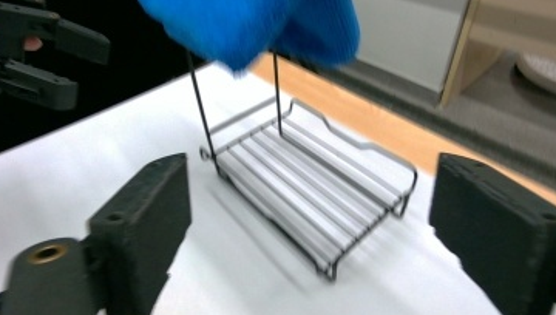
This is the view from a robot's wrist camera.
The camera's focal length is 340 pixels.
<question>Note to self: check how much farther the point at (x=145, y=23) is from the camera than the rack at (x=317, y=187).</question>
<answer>roughly 100.7 cm</answer>
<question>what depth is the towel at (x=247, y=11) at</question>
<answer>roughly 16.1 cm</answer>
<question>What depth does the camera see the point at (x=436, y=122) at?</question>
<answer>roughly 141.7 cm</answer>
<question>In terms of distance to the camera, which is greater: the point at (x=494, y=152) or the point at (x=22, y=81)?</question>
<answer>the point at (x=494, y=152)</answer>
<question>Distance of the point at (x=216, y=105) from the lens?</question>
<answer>roughly 54.0 cm</answer>
